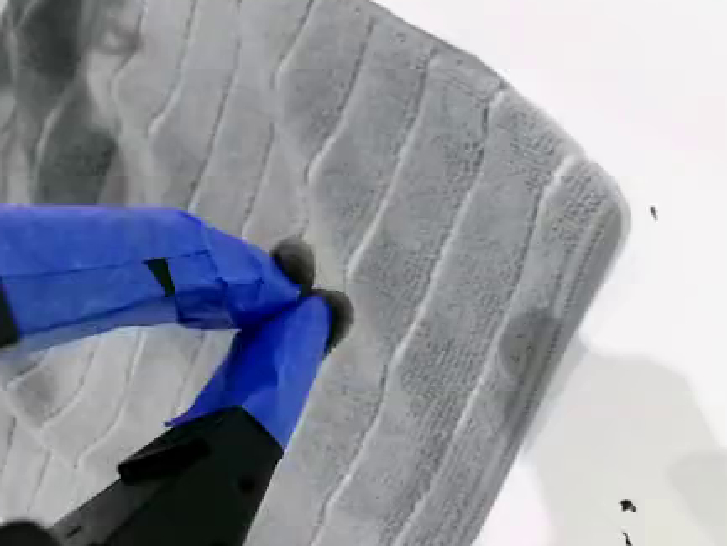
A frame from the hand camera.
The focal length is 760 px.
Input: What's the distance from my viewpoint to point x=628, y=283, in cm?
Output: 19
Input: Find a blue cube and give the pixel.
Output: blue cube not found
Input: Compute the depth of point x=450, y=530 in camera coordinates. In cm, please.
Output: 22
